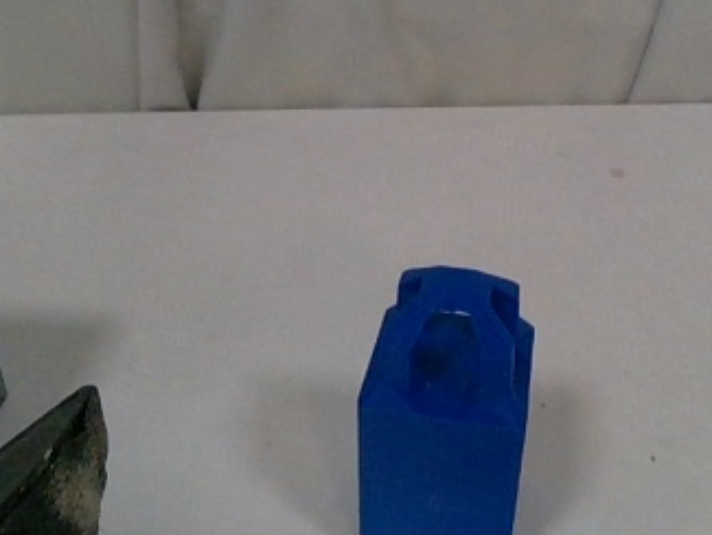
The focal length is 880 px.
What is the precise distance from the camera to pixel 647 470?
1.022 ft

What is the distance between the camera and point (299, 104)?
57.0cm

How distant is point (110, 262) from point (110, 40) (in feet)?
0.564

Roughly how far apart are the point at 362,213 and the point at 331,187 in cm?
3.3

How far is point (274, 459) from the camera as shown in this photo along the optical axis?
12.54 inches

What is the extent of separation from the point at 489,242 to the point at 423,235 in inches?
1.31

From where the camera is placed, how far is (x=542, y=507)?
0.298 metres

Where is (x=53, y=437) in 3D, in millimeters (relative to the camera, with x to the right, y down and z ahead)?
(-30, 17, 88)

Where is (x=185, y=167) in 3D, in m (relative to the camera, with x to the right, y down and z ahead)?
(-0.099, -0.058, 0.507)

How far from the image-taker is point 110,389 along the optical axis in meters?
0.352

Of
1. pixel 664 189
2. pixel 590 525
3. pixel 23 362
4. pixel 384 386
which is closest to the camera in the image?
pixel 384 386

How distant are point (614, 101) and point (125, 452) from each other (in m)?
0.398

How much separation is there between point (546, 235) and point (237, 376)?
177 mm

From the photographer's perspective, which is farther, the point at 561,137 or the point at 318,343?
the point at 561,137

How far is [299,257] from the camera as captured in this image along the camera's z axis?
0.428 m

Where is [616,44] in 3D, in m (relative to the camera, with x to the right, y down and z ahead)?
(0.166, -0.141, 0.542)

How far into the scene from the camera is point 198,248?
43.6 centimetres

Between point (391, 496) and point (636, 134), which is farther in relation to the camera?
point (636, 134)

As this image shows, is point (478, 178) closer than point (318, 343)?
No

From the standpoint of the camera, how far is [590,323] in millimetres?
382

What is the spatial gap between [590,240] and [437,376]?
0.723 feet

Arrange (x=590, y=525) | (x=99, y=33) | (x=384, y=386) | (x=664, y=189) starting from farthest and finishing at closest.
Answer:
1. (x=99, y=33)
2. (x=664, y=189)
3. (x=590, y=525)
4. (x=384, y=386)

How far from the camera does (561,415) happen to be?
335 millimetres
